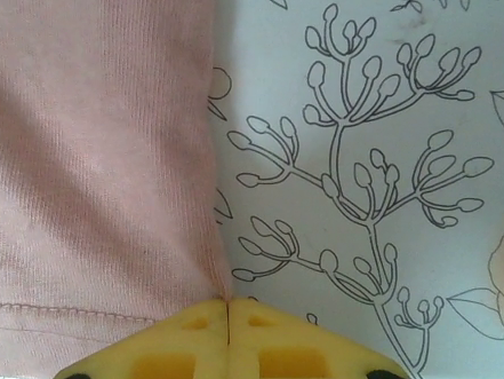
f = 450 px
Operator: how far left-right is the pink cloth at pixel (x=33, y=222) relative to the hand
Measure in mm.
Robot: 44 millimeters left
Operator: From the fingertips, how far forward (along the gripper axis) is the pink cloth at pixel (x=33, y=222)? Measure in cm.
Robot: Approximately 1.6 centimeters
